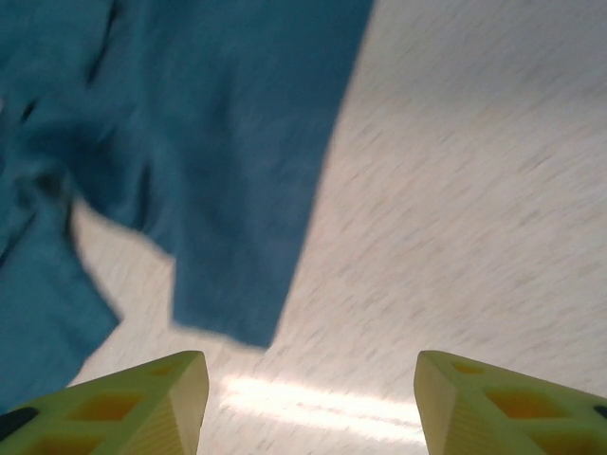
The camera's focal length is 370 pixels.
Prompt: Checking alignment with the cloth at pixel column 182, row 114: does the arm go left or right?
Response: Left

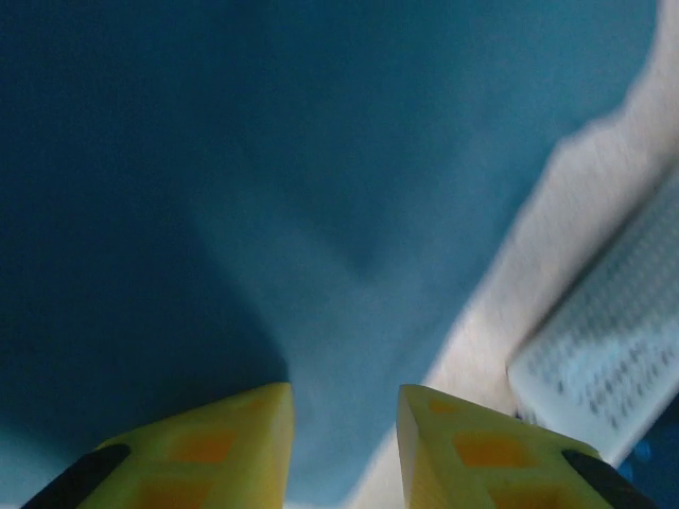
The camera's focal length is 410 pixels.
Prompt: Checking alignment with the white plastic lattice basket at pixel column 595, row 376: does the arm go left or right?
Response: Right

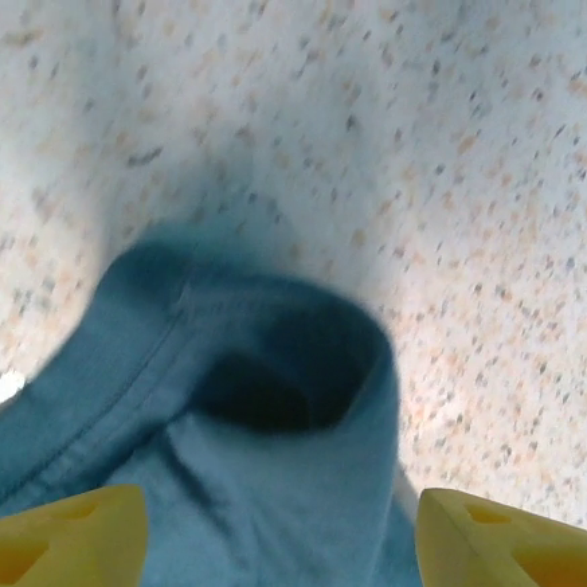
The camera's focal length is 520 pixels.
Prompt: Checking alignment with the cloth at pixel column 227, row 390: does the arm go left or right?
Response: Left

